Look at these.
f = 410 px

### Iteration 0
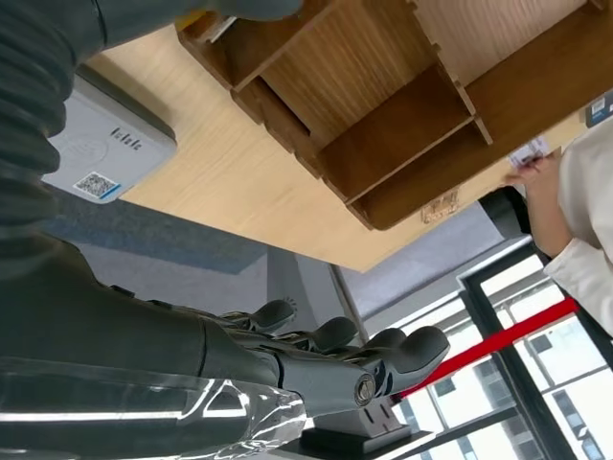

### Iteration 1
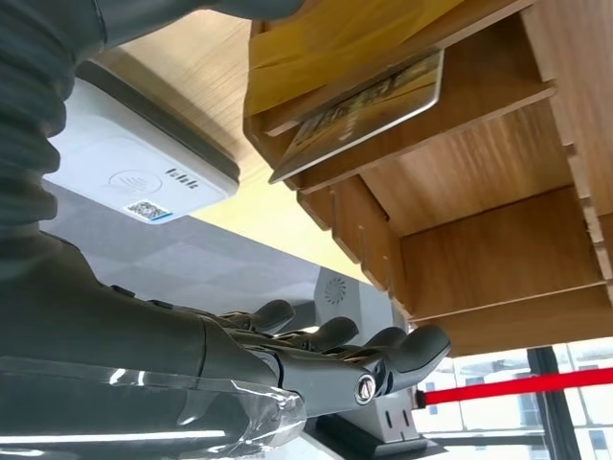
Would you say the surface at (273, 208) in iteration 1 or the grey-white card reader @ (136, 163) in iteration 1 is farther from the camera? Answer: The surface at (273, 208) in iteration 1, it's more distant.
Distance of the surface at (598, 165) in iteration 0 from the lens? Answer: 697mm, roughly.
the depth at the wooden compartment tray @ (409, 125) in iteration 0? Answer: The depth is 265mm.
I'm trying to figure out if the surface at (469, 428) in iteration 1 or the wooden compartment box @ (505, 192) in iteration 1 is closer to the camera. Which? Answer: The wooden compartment box @ (505, 192) in iteration 1 is closer.
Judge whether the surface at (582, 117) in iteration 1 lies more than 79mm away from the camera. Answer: Yes
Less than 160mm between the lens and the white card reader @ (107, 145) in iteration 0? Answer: No
